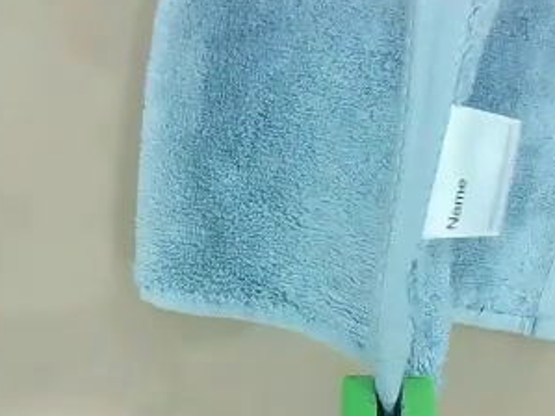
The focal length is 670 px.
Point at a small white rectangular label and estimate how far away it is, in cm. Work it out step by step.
Position in the image: (470, 169)
Opposite edges: (460, 238), (488, 113)
Apparent span = √((488 - 460)² + (238 - 113)²) = 128 px
Actual span ≈ 4.6 cm
Distance from the camera = focal length × actual span / apparent span = 670 × 4.6 / 128 = 24.1 cm
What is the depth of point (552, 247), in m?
0.257
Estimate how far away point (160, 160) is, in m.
0.222
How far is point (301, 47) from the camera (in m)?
0.205
